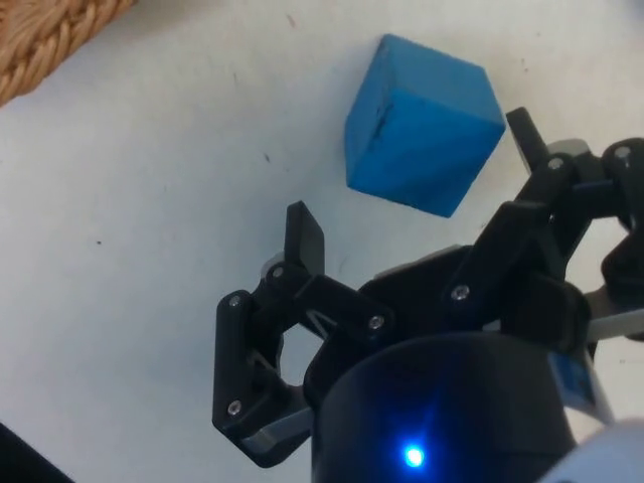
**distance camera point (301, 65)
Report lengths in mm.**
272 millimeters

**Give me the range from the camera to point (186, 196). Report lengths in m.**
0.323 meters

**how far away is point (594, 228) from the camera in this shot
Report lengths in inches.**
13.1 inches

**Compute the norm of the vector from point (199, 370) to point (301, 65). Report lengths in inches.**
9.3 inches

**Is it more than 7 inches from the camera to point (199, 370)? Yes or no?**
yes

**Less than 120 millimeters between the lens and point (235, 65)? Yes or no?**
no

